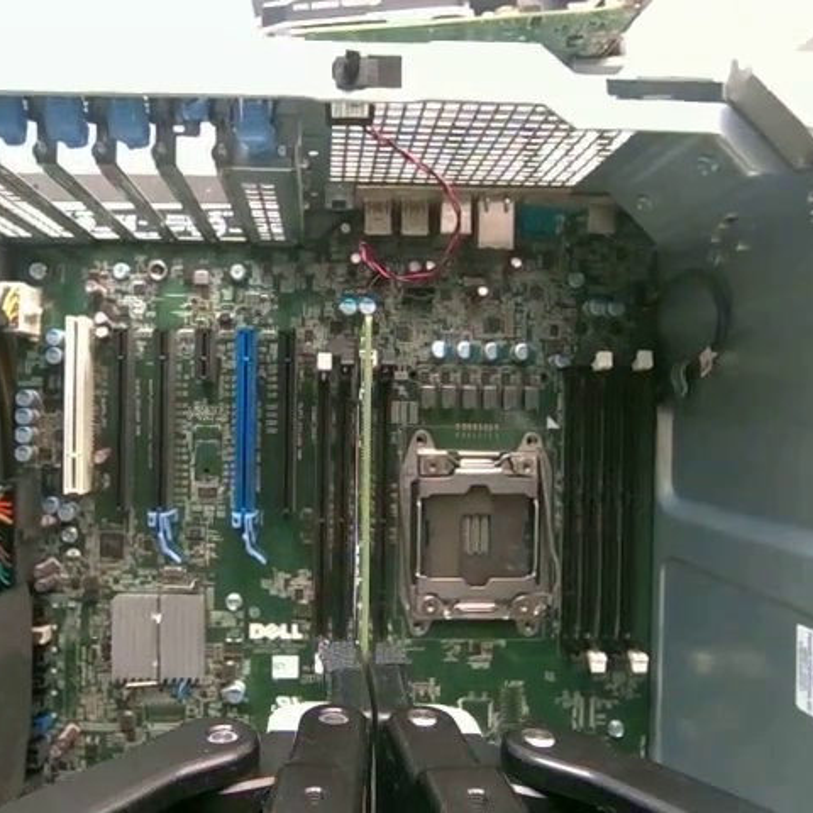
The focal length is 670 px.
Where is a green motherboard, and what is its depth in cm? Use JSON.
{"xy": [248, 580], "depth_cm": 33.7}
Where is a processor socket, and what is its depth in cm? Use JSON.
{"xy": [473, 529], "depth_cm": 33.6}
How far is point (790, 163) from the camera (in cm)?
20.5
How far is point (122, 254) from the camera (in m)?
0.337
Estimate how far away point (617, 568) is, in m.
0.338
